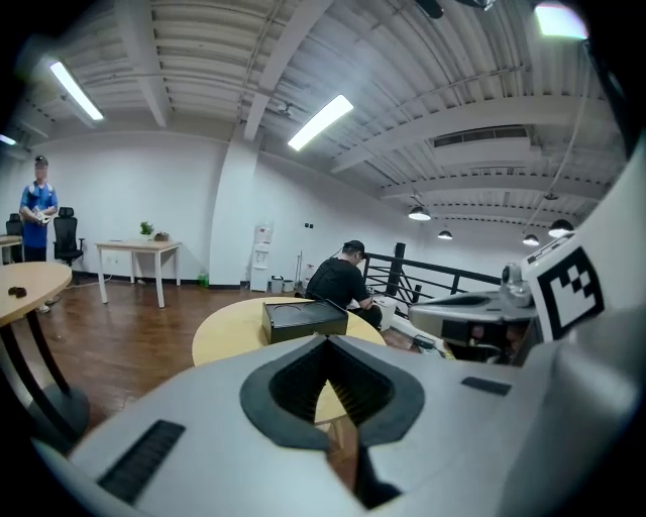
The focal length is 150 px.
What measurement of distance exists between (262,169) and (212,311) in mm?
2475

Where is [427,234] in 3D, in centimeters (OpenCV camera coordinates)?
(392.0, -92.9, 512.9)

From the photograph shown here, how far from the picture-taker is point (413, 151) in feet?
7.160

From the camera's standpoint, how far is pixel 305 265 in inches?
127.12

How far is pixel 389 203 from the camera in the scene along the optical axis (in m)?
4.207

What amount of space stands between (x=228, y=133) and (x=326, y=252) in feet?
10.029

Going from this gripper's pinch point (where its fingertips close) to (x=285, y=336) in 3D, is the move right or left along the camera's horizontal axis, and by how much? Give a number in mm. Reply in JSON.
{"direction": "left", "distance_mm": 107}

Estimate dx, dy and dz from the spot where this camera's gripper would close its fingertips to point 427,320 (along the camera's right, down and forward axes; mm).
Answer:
(100, 11, 26)

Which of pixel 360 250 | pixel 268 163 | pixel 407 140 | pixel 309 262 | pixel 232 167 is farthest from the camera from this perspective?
pixel 309 262

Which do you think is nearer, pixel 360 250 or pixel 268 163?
pixel 360 250

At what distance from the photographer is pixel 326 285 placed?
1.157m

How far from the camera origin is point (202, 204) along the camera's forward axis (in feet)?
6.763

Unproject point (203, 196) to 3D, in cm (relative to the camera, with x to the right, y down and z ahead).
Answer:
(-200.8, -104.4, 203.9)

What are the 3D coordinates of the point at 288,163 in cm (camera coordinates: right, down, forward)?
(-71.0, -189.0, 266.7)

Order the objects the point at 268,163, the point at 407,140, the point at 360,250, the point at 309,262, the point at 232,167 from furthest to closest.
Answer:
the point at 309,262
the point at 268,163
the point at 232,167
the point at 407,140
the point at 360,250

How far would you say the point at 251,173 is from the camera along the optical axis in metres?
2.237

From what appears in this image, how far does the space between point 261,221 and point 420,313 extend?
2865 millimetres

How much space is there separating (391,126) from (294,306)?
2.743 m

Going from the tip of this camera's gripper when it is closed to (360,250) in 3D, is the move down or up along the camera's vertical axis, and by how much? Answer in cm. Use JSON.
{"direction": "up", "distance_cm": 12.5}

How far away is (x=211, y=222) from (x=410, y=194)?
421.3cm

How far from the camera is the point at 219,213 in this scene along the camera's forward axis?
2.095 m

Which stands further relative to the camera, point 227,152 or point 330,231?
point 330,231

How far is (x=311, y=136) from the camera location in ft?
5.420

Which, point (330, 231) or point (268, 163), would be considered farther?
point (330, 231)

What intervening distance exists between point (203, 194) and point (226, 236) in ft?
2.789

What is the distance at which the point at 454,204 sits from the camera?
3.720 m

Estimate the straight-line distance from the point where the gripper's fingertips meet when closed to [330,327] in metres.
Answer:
0.349
